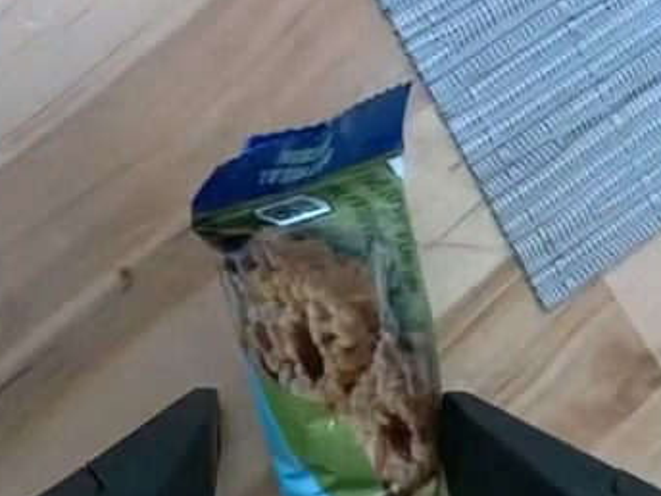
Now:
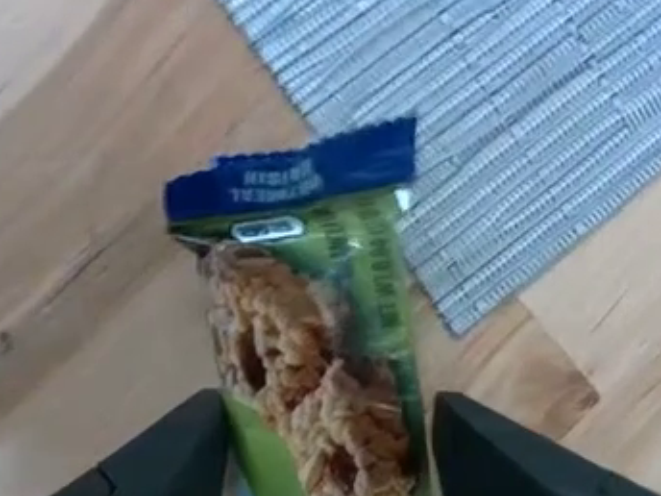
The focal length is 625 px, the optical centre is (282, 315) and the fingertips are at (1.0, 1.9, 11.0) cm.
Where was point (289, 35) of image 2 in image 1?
[421, 4]
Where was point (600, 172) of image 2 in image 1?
out of view
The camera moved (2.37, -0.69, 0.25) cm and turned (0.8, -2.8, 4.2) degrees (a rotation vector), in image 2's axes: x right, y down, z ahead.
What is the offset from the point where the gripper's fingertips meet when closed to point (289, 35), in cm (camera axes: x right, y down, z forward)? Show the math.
Same point in image 1: (421, 4)
Lens distortion: small
Without the rotation = (421, 4) rotated by (-0.8, 2.8, -4.2) degrees = (429, 1)
Shift in x = 429 − 289 = 140 px
Pixels from centre = 429 − 282 = 147 px
Depth = (focal length × move right − pixels from centre × move ahead) / shift = (625 × 2.37 − 147 × 0.25) / 140 = (1481.25 − 36.75) / 140 = 1444.5 / 140 = 10.3 cm
Right of the camera = (x − centre x) × depth / focal length = (289 − 282) × 10.3 / 625 = 0.1 cm
Down from the camera = (y − centre y) × depth / focal length = (35 − 315) × 10.3 / 625 = -4.6 cm
Offset = (right, down, depth) − fingertips = (0.1, -4.6, 10.3) − (1.0, 1.9, 11.0) = (-0.9, -6.5, -0.7) cm
Between the fingers? no
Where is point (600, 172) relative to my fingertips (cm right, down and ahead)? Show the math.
Same point in image 1: out of view, so can't triangulate
Estimated depth ≈ 11.4 cm
Right of the camera = (x − centre x) × depth / focal length = (600 − 282) × 11.4 / 625 = 5.8 cm
Down from the camera = (y − centre y) × depth / focal length = (172 − 315) × 11.4 / 625 = -2.6 cm
Offset = (right, down, depth) − fingertips = (5.8, -2.6, 11.4) − (1.0, 1.9, 11.0) = (4.8, -4.5, 0.4) cm
Between the fingers? no
